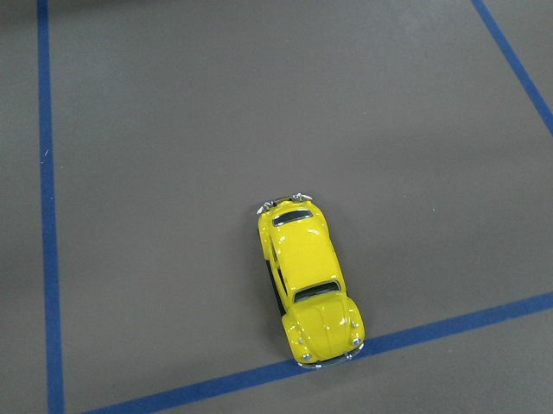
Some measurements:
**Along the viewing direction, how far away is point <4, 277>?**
Close to 27.7cm.

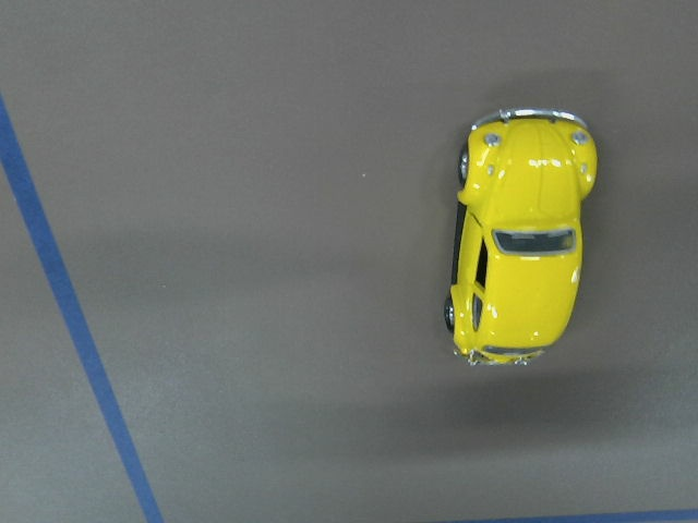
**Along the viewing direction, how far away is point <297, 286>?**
Close to 23.0cm.

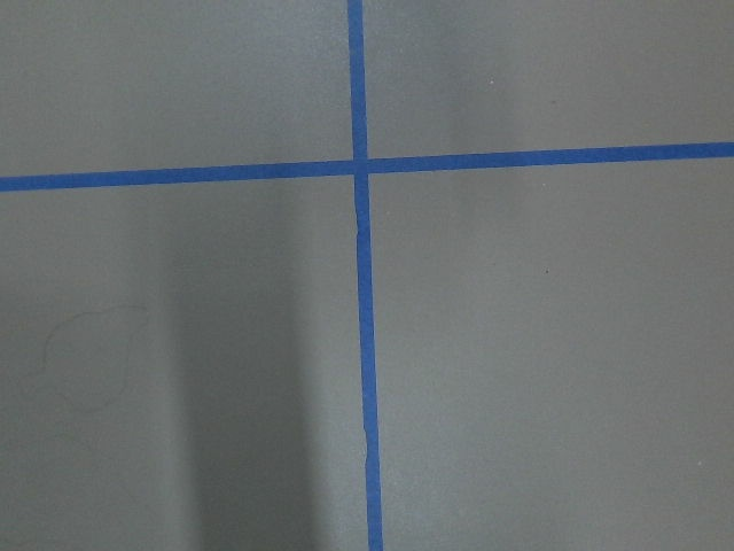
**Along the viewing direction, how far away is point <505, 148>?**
Close to 35.4cm.

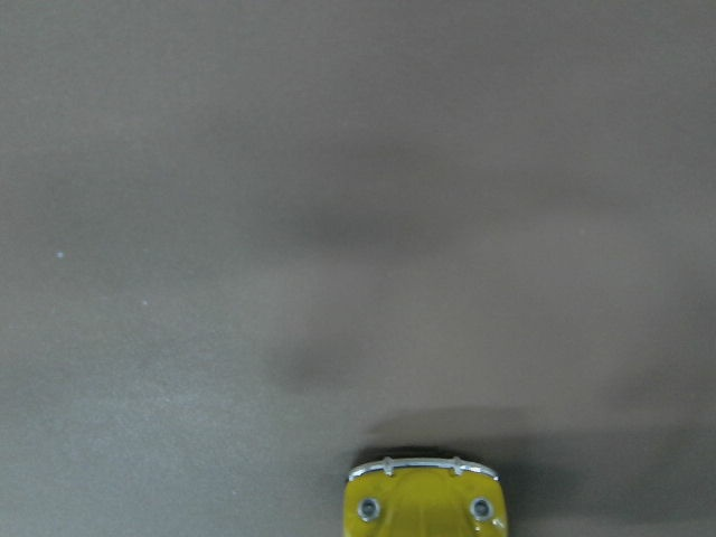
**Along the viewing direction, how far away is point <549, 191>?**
Close to 11.6cm.

